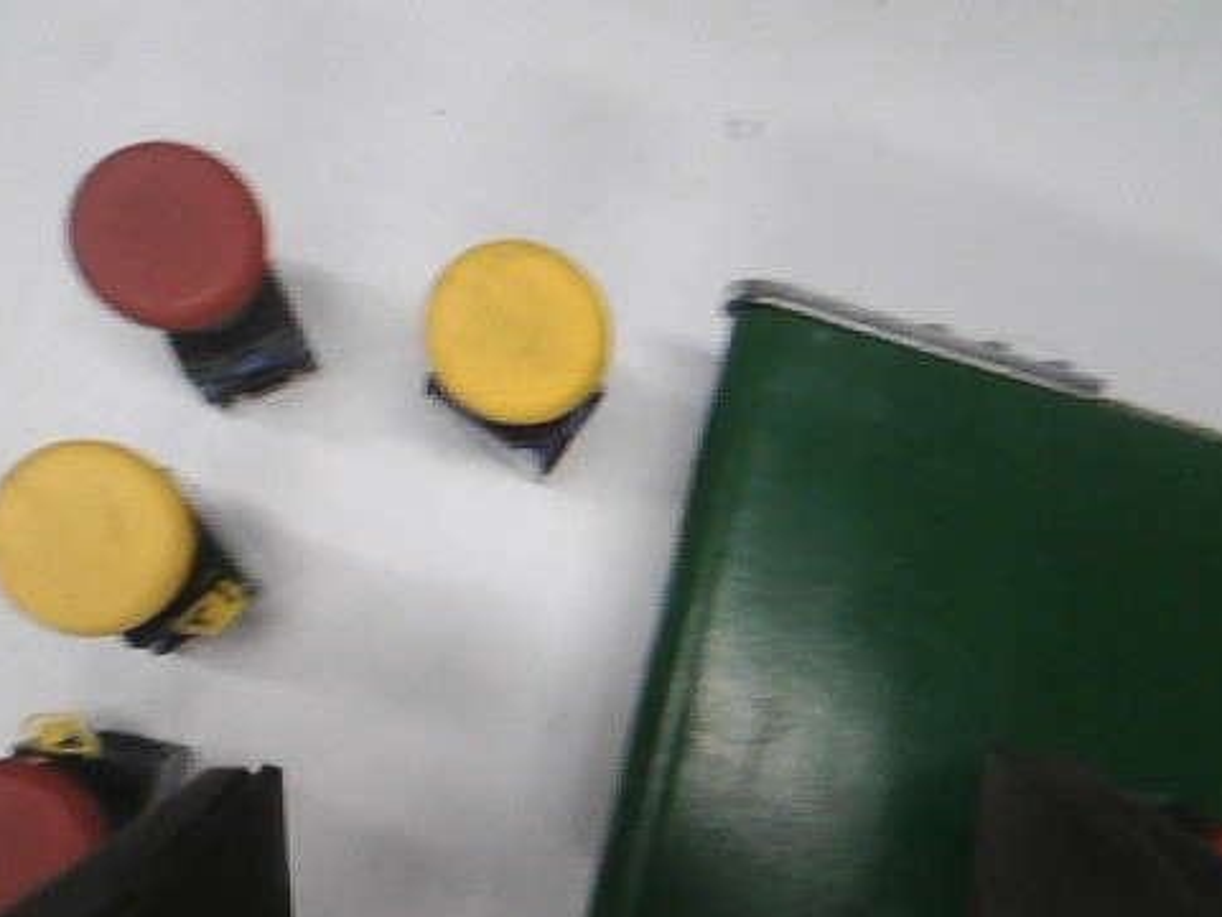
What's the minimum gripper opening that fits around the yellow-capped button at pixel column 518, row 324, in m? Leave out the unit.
0.036

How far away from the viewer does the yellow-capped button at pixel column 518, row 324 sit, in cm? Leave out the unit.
25.2

